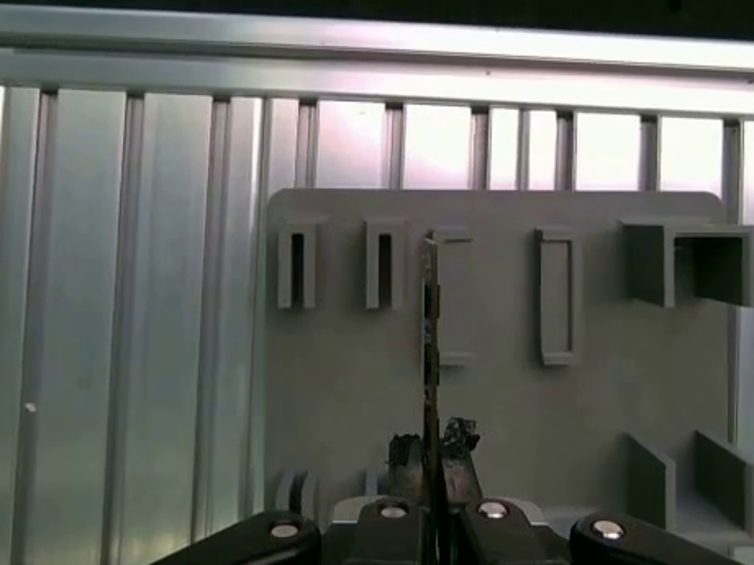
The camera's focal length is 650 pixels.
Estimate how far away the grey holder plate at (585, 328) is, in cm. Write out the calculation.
True size ~ 20.7 cm
Opposite edges: (267, 365), (727, 370)
Size in pixels = sqrt((727 - 267)**2 + (370 - 365)**2) = 460 px
Distance from the camera = focal length * true size / size in pixels = 650 * 20.7 / 460 = 29.2 cm
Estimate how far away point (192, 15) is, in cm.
29.6
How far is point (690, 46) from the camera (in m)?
0.302
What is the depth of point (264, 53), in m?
0.297
